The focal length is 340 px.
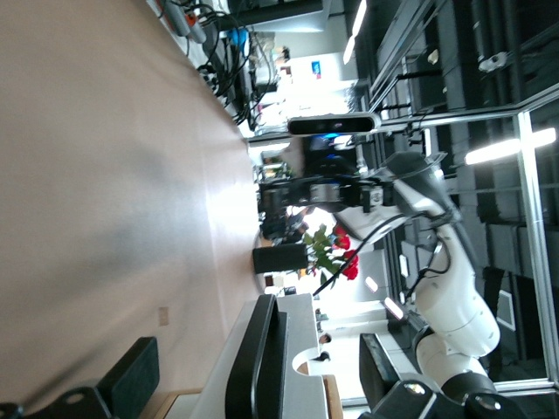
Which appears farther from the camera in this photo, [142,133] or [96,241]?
[142,133]

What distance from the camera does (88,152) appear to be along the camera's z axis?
32.0cm

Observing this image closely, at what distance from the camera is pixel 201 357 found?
22.01 inches

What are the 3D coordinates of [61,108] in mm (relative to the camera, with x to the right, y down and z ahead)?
(-191, -90, 290)

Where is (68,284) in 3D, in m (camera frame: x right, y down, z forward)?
(-0.173, 0.057, 0.271)

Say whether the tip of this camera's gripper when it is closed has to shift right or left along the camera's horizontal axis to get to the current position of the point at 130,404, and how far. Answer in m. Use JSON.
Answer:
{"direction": "left", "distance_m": 0.045}

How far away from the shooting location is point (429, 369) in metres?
0.651

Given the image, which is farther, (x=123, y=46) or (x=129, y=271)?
(x=123, y=46)

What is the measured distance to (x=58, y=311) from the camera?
25.7 cm

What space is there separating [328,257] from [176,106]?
75.5 cm

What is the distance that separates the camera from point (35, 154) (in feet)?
0.831

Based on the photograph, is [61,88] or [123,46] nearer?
[61,88]

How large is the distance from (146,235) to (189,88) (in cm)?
38.8

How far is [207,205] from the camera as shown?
72.4 centimetres

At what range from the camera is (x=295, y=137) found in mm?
461

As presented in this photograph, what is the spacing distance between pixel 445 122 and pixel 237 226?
103.4cm

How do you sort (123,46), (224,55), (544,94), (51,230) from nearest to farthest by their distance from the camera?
(51,230)
(123,46)
(224,55)
(544,94)

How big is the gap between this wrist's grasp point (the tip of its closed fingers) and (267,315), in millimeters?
80

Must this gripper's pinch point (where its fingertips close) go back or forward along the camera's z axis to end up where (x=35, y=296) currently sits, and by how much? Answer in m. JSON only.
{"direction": "forward", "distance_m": 0.072}

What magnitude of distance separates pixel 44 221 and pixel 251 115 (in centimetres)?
118.0

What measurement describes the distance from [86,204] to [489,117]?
1.620m

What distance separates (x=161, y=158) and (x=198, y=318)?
273mm

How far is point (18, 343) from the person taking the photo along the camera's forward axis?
219 mm

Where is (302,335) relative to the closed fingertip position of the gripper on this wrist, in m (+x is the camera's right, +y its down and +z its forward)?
(0.028, 0.043, 0.126)

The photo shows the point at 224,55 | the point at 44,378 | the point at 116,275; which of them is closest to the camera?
the point at 44,378

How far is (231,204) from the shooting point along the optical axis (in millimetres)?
981

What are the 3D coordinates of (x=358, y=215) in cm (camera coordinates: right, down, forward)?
(11.3, 0.3, 50.4)
